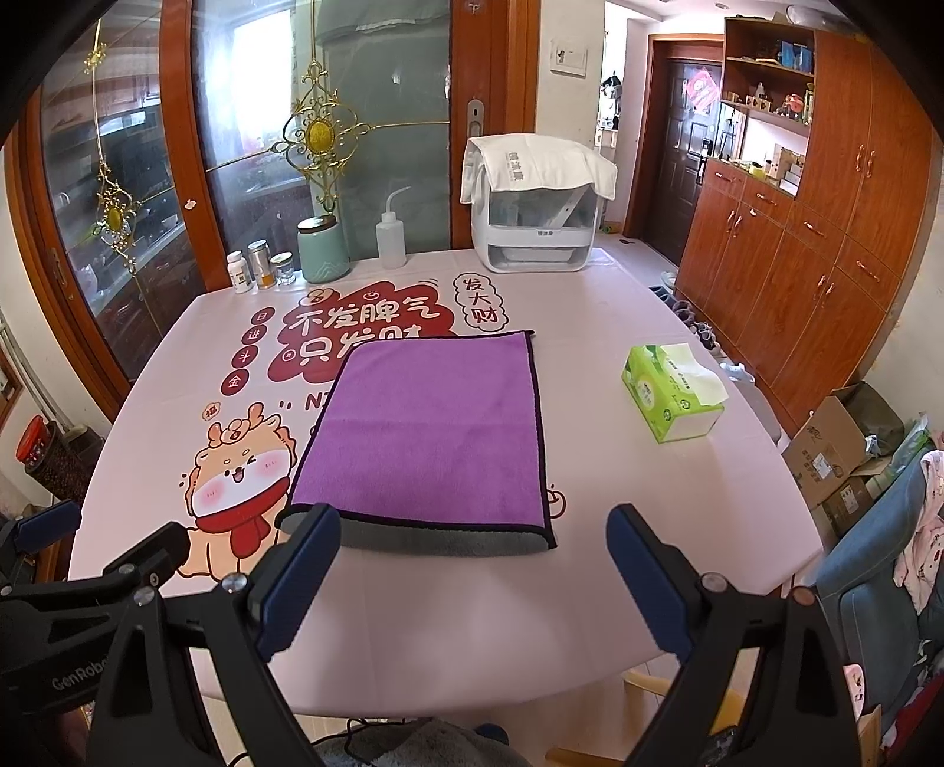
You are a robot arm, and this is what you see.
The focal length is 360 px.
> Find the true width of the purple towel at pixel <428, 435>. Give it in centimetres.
29.9
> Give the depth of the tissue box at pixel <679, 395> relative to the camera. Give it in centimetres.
41.0
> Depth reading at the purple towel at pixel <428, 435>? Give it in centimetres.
44.5
